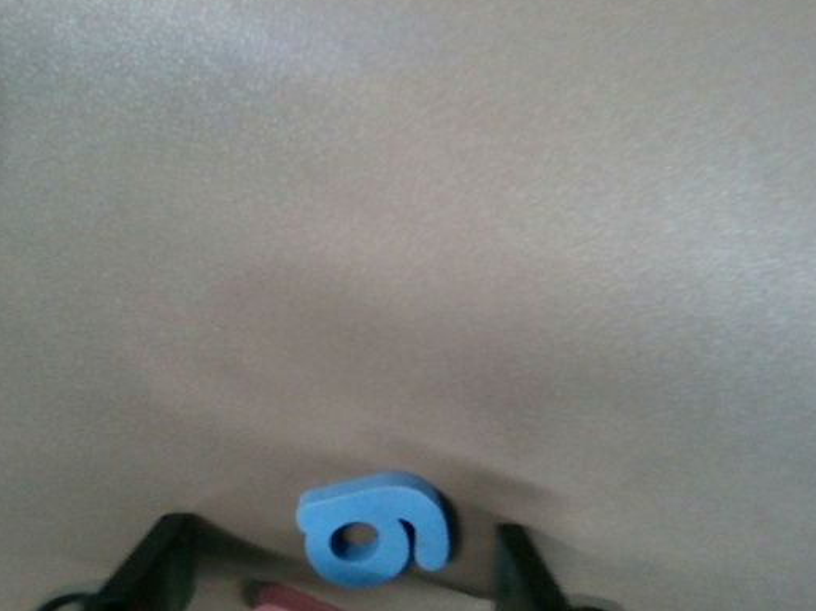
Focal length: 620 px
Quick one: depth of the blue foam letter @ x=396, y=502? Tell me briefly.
Close to 13.8 centimeters.
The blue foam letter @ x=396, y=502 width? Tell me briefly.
About 3.3 centimeters, judging by the image.
